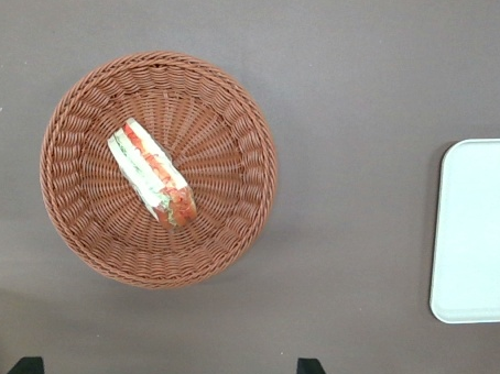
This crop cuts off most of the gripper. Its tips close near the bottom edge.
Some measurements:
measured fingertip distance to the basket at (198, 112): 441 mm
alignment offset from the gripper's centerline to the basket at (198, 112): 6 mm to the right, 135 mm up
